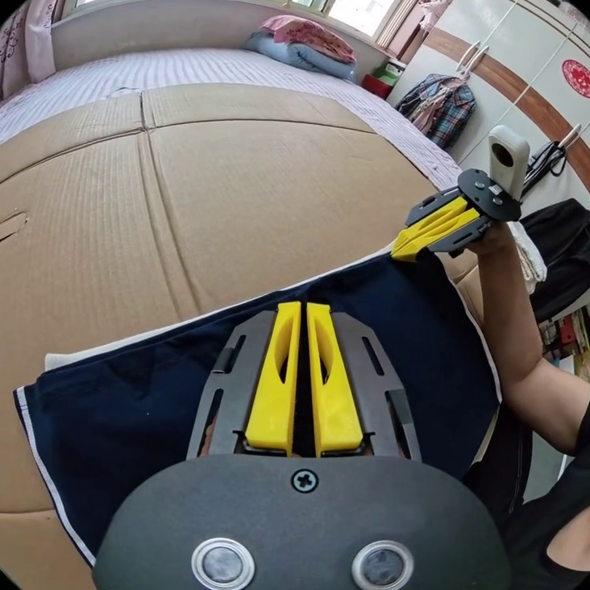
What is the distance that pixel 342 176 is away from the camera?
22.47 inches

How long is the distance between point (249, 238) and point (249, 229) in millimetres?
20

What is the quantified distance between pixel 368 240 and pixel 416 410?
1.132 ft

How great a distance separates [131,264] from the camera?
0.286 m

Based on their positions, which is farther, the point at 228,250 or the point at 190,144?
the point at 190,144

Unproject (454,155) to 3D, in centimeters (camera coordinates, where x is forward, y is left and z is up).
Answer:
(211.6, -197.3, 176.0)

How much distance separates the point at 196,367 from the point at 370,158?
33.01 inches

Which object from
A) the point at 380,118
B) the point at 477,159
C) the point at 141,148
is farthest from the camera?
the point at 477,159

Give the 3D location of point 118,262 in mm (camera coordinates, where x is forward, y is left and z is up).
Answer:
(279, 266, 52)

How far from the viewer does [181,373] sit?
0.220 meters

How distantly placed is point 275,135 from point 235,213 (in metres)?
0.383

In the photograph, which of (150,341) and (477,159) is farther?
(477,159)

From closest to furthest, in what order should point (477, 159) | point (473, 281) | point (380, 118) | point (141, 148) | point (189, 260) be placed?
point (189, 260), point (141, 148), point (473, 281), point (380, 118), point (477, 159)

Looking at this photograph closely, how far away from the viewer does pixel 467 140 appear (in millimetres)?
1894

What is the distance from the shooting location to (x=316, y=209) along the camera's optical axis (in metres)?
0.462

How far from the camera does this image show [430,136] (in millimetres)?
2063

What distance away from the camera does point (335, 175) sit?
1.848 ft

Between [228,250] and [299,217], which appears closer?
[228,250]

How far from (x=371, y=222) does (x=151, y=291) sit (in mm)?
475

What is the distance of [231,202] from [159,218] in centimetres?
13.6

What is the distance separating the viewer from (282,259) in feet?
1.220

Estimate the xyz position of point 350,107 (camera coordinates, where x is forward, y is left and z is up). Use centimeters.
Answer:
(105.1, -31.9, 110.2)

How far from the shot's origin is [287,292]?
0.994ft
